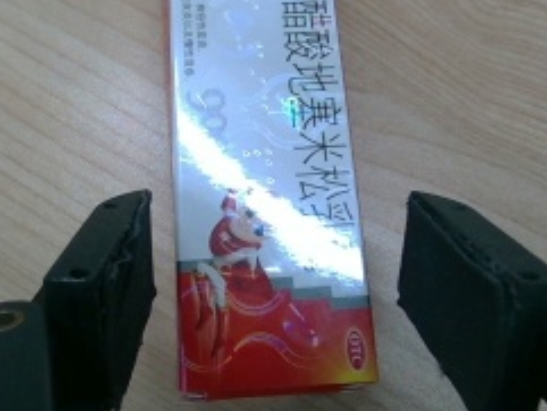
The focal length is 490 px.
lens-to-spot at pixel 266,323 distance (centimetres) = 10.2
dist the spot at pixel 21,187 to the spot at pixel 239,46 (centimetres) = 6.9
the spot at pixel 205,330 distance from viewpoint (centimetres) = 10.1
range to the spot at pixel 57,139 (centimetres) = 13.0
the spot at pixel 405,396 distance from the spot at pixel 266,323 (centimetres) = 4.5
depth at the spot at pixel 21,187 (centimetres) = 12.6
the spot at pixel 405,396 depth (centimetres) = 12.3
